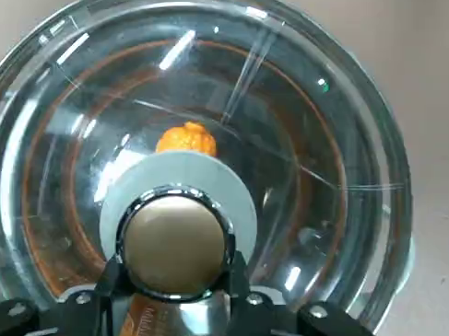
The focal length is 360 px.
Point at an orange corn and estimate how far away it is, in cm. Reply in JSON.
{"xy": [185, 139], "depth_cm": 22.5}
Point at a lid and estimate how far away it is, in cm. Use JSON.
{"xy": [300, 112], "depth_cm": 20.6}
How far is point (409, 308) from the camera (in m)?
0.351
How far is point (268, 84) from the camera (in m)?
0.207
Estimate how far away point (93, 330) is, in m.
0.091
